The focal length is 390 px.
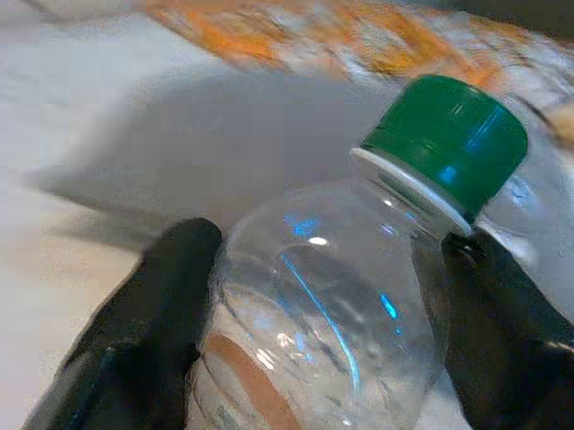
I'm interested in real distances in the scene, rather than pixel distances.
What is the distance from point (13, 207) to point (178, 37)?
616 millimetres

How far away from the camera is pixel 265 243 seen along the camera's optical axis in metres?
0.10

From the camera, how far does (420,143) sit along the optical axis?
75mm

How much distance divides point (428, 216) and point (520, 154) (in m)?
0.02

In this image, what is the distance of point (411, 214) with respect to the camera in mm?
85

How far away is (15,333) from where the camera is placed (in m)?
0.27

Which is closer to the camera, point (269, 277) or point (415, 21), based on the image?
point (269, 277)

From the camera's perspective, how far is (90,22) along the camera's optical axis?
887 millimetres

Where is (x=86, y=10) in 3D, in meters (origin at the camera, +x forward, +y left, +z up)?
(0.886, 0.463, 0.471)

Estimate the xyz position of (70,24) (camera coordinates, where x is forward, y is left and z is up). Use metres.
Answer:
(0.868, 0.490, 0.431)

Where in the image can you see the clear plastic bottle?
[316,316]

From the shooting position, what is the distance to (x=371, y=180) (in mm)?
87

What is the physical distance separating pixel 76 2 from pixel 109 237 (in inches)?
31.55

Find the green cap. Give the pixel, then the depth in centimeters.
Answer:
[451,140], 7.4 centimeters

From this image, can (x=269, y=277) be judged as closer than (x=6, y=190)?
Yes

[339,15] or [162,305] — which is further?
[339,15]

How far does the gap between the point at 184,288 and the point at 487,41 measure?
104.3 centimetres

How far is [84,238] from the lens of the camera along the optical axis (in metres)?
0.34

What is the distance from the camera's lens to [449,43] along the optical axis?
2.865ft
